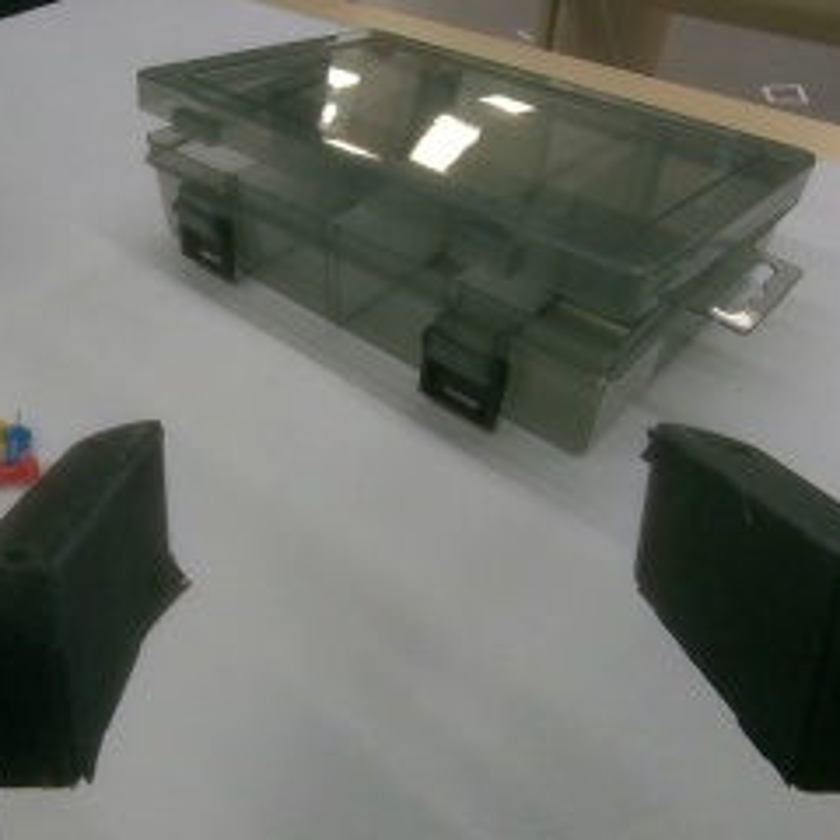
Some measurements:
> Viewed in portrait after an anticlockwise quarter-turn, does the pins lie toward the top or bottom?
Bottom.
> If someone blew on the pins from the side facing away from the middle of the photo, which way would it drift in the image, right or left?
Right.
